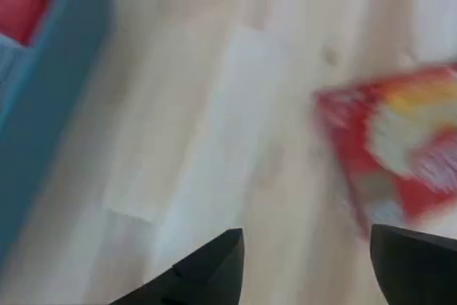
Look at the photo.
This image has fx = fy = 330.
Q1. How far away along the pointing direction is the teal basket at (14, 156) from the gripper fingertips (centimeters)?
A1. Approx. 5.2 cm.

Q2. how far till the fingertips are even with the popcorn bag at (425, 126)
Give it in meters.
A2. Approx. 0.150 m.

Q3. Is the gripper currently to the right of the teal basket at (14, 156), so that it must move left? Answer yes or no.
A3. Yes.

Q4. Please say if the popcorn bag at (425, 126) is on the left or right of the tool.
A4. Right.

